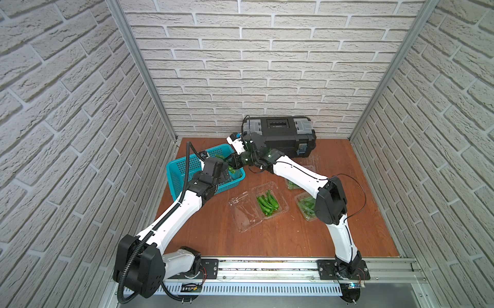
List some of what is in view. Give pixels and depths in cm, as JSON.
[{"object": "clear clamshell container with peppers", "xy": [252, 206], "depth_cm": 96.0}, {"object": "black grey toolbox", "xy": [296, 135], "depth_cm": 100.9}]
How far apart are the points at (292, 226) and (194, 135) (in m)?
0.844
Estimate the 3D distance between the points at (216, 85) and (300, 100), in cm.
47.4
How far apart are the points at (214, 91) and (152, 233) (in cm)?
79.3
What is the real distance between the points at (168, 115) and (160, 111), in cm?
6.0
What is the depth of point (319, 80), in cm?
97.3
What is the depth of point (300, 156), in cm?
111.7
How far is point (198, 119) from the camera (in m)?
1.172
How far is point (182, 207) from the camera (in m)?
0.511
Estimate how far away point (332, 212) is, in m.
0.542
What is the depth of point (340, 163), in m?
1.115
